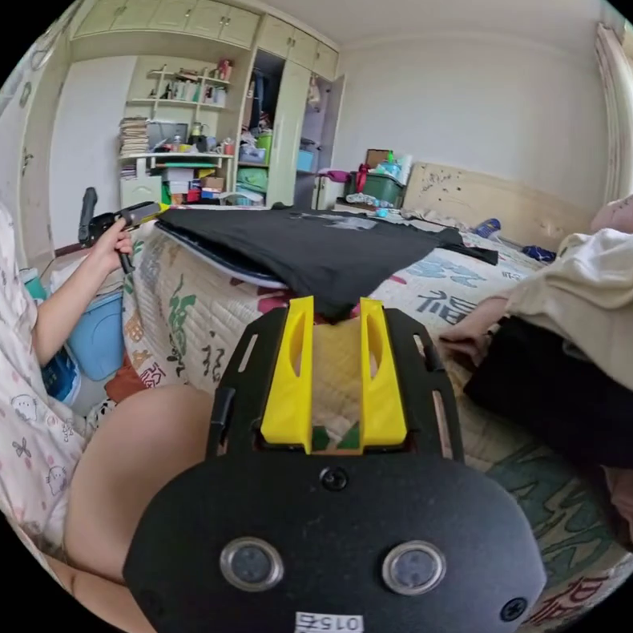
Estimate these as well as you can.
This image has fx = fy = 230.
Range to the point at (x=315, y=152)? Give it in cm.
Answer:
Close to 480 centimeters.
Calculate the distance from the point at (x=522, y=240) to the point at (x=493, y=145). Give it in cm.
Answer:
The distance is about 173 centimeters.
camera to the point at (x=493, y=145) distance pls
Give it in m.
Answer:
Maybe 2.37 meters.
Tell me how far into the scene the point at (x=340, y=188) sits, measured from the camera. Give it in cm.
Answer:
Looks like 415 centimeters.
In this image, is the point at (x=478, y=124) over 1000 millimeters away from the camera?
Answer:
yes
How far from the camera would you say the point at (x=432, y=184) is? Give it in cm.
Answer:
That's 335 centimeters.
